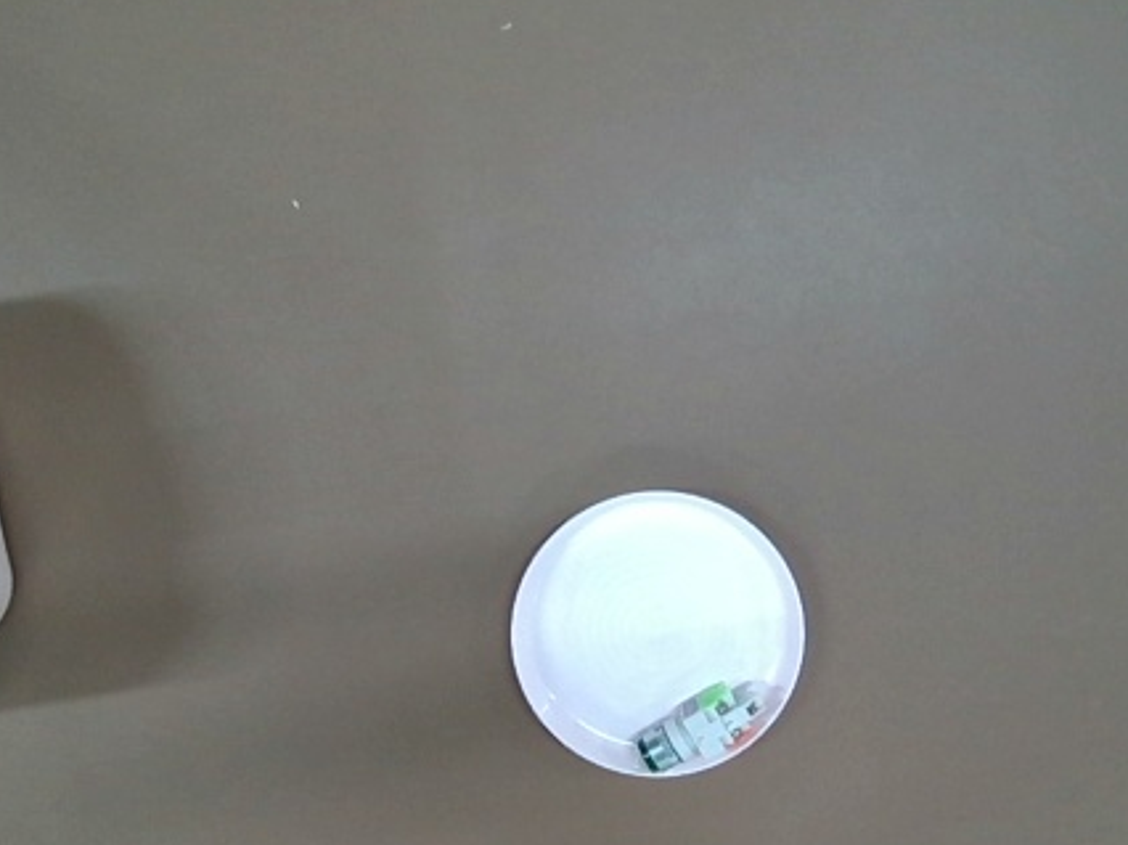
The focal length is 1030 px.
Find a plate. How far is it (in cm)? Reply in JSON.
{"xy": [655, 607], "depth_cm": 65.5}
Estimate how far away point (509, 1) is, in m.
0.610
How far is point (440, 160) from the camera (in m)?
0.624
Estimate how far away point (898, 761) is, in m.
0.672
